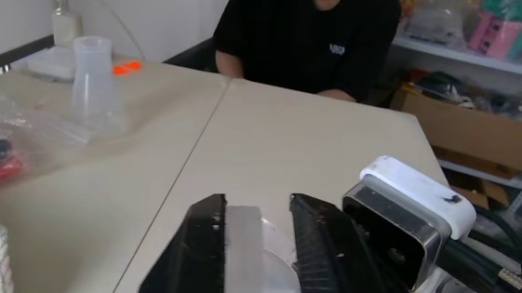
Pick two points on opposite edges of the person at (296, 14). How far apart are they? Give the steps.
Physical span ~ 45.6 cm
Opposite edges: (228, 0), (394, 34)
Span in pixels = sqrt((394 - 228)**2 + (34 - 0)**2) = 169 px
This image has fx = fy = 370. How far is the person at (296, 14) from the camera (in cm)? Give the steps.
Depth = focal length * physical span / span in pixels = 370 * 45.6 / 169 = 99.8 cm
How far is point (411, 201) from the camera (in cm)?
14.6
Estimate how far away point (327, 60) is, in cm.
100.0
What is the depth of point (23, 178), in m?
0.434
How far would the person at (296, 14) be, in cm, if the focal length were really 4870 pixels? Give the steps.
Depth = focal length * physical span / span in pixels = 4870 * 45.6 / 169 = 1314.0 cm
